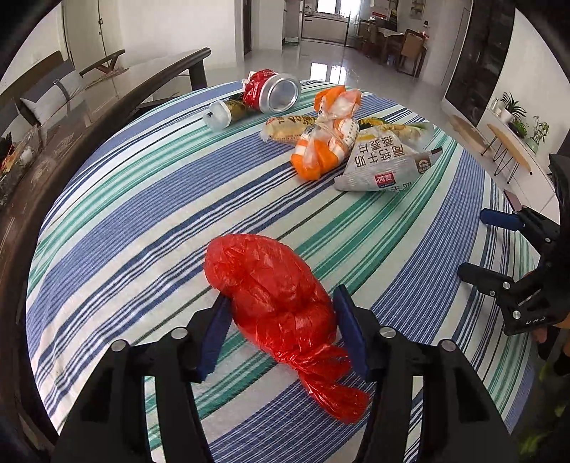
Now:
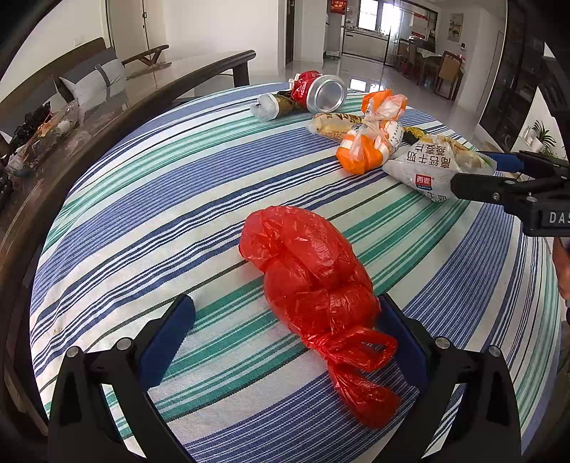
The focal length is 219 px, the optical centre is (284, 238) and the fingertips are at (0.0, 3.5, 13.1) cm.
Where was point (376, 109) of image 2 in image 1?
[329, 108]
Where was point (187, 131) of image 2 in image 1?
[144, 150]
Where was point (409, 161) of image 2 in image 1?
[360, 167]
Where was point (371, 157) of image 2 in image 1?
[326, 161]
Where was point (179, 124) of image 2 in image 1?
[137, 142]
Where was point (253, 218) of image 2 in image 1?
[214, 247]
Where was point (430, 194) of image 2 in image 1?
[394, 187]
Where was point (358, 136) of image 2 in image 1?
[310, 141]
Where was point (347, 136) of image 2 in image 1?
[300, 141]
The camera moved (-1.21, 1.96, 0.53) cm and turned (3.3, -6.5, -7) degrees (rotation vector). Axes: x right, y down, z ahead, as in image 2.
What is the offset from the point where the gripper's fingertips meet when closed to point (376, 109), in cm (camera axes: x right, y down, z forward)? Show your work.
In image 1: (329, 108)
Lens distortion: too large to triangulate
Depth ≈ 16.7 cm
Right of the camera ≈ 8.7 cm
Down from the camera ≈ -12.2 cm
Offset = (right, down, depth) - fingertips = (8.7, -12.2, 16.7) - (0.0, 3.5, 13.1) = (8.7, -15.7, 3.6) cm
Between the fingers? no
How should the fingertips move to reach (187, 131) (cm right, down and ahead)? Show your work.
In image 1: (144, 150)
Lens distortion: too large to triangulate
Depth ≈ 22.8 cm
Right of the camera ≈ -11.9 cm
Down from the camera ≈ -13.2 cm
Offset = (right, down, depth) - fingertips = (-11.9, -13.2, 22.8) - (0.0, 3.5, 13.1) = (-11.9, -16.7, 9.7) cm
Between the fingers? no
